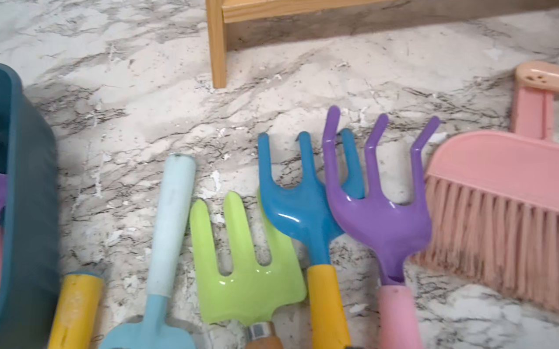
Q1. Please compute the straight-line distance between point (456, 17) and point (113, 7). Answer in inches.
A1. That's roughly 15.3 in.

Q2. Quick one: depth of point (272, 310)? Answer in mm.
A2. About 182 mm.

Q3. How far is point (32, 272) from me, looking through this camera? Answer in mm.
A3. 151 mm from the camera.

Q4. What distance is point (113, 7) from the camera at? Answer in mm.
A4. The depth is 367 mm.

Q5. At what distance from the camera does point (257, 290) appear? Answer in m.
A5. 0.188 m or so.

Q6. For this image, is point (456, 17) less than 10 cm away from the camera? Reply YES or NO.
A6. NO

